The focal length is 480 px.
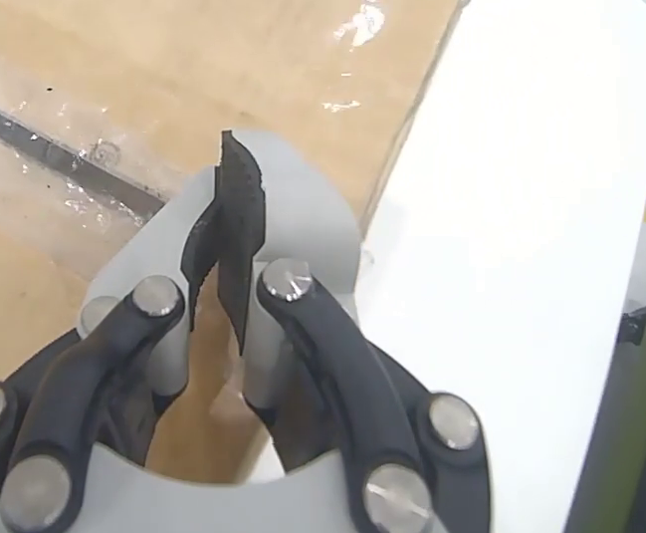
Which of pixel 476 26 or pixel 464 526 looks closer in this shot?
pixel 464 526

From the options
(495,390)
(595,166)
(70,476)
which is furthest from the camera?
(595,166)

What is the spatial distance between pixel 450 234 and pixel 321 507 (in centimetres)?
27.1

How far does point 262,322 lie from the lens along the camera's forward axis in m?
0.088

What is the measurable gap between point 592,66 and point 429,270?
211 mm

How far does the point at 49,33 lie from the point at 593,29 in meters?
0.397

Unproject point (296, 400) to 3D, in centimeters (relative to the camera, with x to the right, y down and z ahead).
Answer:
(-0.6, 2.3, 9.0)

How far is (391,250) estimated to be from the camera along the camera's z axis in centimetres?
31.3

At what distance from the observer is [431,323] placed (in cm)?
30.7

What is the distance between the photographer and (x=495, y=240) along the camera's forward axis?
32.4cm

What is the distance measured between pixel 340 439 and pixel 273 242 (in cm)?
3.8

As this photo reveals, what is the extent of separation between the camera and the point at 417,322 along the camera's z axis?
0.306m

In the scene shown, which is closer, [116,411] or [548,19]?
[116,411]

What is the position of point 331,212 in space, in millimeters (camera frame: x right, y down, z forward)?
(1, -11, 99)

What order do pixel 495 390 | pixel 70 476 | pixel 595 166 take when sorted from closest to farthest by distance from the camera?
pixel 70 476 < pixel 495 390 < pixel 595 166

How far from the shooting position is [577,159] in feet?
1.137

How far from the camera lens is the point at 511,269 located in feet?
1.055

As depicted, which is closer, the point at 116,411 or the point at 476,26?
the point at 116,411

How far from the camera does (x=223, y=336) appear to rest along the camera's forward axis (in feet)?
0.447

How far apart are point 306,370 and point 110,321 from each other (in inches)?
1.33

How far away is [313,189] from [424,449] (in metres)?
0.051

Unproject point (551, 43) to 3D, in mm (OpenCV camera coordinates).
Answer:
(172, -166, 367)

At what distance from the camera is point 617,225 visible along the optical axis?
0.340 meters
